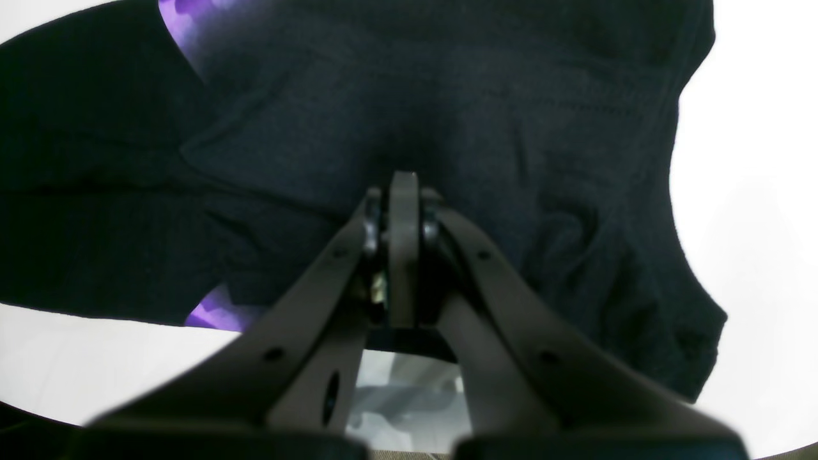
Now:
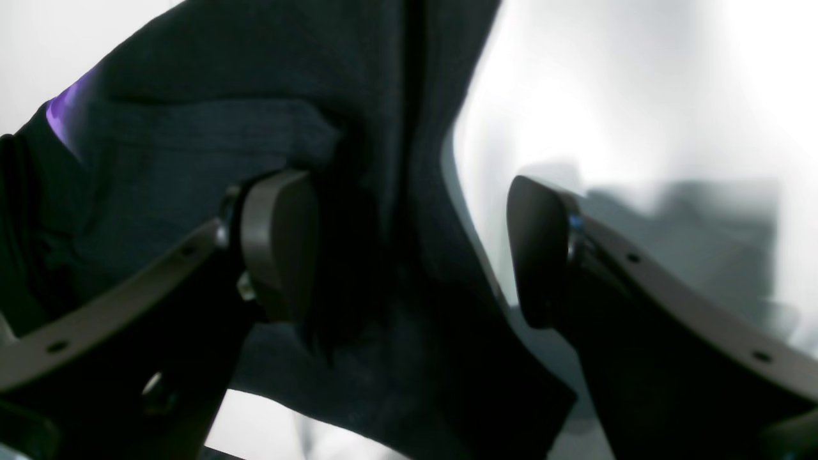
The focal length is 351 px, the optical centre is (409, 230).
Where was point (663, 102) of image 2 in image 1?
[696, 104]
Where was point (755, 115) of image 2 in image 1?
[739, 117]
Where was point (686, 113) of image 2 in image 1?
[707, 111]
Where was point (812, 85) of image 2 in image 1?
[763, 105]
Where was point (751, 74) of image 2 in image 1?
[737, 96]
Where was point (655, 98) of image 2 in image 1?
[692, 101]
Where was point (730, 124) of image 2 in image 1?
[727, 120]
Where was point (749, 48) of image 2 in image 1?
[737, 83]
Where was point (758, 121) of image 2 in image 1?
[740, 120]
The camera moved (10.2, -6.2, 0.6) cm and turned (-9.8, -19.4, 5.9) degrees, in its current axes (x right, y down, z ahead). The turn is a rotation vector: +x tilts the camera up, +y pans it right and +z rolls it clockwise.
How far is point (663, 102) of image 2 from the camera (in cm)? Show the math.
Same point in image 1: (696, 104)
Lens distortion: small
Without the rotation = (696, 104) rotated by (9.8, 19.4, -5.9) degrees = (1020, -119)
Parallax in x = 1020 - 663 = 357 px
Pixels from centre = 1020 - 409 = 611 px
Depth = (focal length · move right - pixels from centre · move ahead) / parallax = (351 · 10.2 - 611 · 0.6) / 357 = (3580.2 - 366.6) / 357 = 3213.6 / 357 = 9.0 cm
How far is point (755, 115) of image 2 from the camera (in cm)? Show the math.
Same point in image 1: (739, 117)
Lens distortion: small
Without the rotation = (739, 117) rotated by (9.8, 19.4, -5.9) degrees = (1134, -124)
Parallax in x = 1134 - 755 = 379 px
Pixels from centre = 1134 - 409 = 725 px
Depth = (focal length · move right - pixels from centre · move ahead) / parallax = (351 · 10.2 - 725 · 0.6) / 379 = (3580.2 - 435) / 379 = 3145.2 / 379 = 8.3 cm
